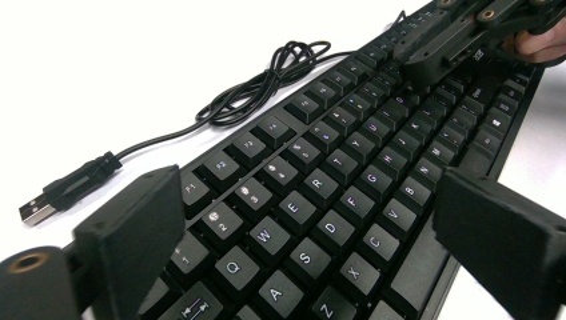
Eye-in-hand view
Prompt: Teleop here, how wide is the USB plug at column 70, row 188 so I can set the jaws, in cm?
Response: roughly 1.3 cm

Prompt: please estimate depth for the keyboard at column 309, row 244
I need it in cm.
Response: roughly 12.4 cm

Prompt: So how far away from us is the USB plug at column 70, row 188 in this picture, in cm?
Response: roughly 13.6 cm

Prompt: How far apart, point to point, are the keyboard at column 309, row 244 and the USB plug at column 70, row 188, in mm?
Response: roughly 115 mm

